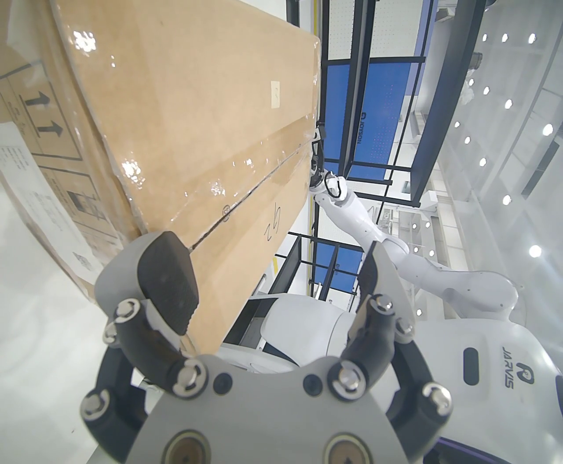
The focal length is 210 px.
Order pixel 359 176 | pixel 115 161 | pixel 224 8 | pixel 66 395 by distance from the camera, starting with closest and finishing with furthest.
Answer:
pixel 115 161 < pixel 224 8 < pixel 66 395 < pixel 359 176

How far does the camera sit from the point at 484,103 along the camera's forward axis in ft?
12.31

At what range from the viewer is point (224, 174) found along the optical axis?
0.14 meters

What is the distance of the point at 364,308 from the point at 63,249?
0.665 feet

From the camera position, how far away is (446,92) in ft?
2.30

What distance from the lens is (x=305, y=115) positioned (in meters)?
0.26

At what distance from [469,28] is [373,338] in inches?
36.96

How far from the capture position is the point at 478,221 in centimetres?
374.7

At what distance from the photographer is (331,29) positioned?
207.2 cm

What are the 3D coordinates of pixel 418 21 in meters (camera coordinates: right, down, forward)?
(1.401, -2.015, 1.767)

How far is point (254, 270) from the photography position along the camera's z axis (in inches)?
9.00

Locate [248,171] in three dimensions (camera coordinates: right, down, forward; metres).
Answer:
(-0.016, -0.050, 0.166)

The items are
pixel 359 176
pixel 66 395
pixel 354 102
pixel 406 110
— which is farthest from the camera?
pixel 359 176

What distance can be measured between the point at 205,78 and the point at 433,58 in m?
3.32

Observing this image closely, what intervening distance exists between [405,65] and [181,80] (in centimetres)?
293.2

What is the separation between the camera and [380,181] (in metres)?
2.92

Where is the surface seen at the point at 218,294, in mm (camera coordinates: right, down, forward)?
(-41, 47, 168)

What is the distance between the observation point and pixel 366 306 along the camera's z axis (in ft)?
0.27

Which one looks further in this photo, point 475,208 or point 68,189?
point 475,208

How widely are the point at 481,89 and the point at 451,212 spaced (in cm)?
246.7

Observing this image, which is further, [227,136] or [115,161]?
[227,136]

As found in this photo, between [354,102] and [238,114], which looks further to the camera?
[354,102]

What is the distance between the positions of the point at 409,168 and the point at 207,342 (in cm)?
130.3
